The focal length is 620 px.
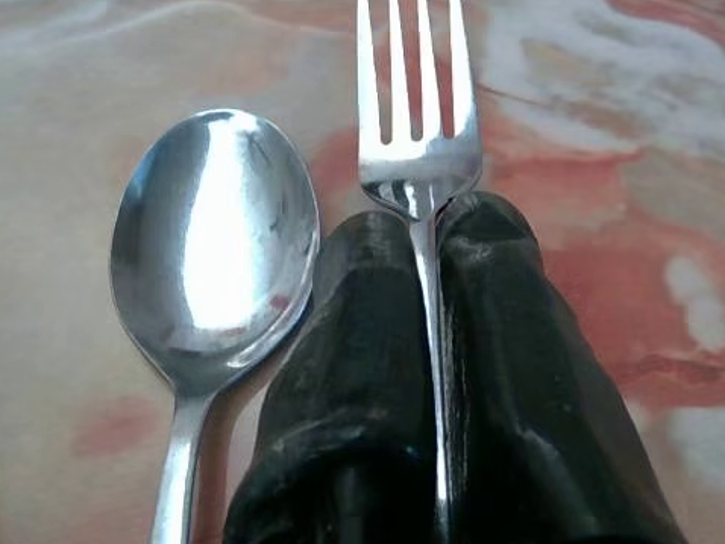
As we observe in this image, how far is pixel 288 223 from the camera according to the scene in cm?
11.5

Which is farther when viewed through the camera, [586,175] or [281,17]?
[281,17]

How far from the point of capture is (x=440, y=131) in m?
0.13

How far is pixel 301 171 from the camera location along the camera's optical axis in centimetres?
12.3

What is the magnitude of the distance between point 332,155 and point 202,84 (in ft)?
0.17

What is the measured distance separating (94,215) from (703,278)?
13.8cm

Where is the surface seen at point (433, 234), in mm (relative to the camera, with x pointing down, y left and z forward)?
(-7, -13, 110)

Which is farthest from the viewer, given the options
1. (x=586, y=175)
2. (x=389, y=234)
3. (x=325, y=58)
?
(x=325, y=58)

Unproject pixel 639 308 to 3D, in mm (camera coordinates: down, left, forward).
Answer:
(8, -58, 126)

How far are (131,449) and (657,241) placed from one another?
0.12 metres

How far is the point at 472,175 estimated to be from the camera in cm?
12.1

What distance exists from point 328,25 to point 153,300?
0.414 feet

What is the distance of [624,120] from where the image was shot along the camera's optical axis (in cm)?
17.0

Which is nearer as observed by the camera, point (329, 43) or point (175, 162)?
point (175, 162)

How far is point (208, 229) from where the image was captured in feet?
0.37

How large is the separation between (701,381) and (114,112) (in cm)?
15.9

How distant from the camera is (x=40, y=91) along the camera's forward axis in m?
0.18

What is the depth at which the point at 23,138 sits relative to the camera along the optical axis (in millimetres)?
165

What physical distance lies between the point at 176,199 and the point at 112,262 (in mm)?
18

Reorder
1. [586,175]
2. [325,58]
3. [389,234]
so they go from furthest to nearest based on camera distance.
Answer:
[325,58]
[586,175]
[389,234]

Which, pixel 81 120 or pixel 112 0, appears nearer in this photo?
pixel 81 120

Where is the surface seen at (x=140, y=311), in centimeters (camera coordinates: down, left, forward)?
(0.7, 4.0, 11.2)

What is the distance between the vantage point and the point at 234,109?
0.17 meters
